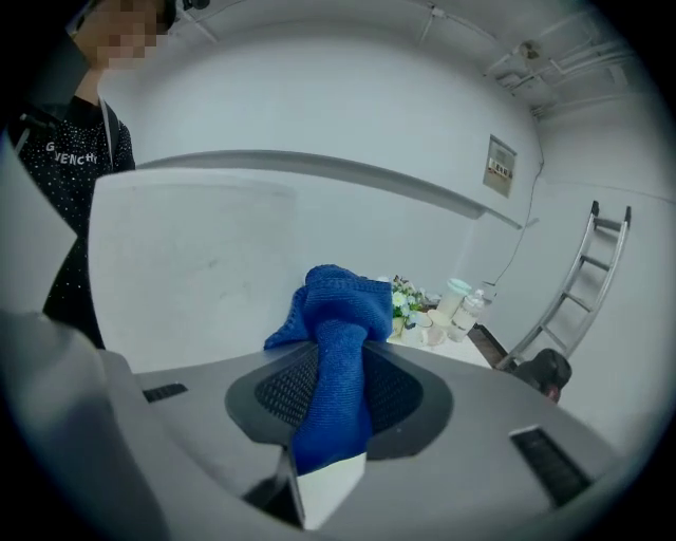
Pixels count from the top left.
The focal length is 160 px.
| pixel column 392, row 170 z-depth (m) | 1.20 |
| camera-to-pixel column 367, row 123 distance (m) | 1.06 |
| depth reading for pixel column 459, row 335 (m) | 0.47 |
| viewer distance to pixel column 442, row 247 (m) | 1.56 |
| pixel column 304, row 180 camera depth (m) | 1.38 |
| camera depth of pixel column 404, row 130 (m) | 1.06 |
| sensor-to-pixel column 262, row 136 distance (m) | 1.12 |
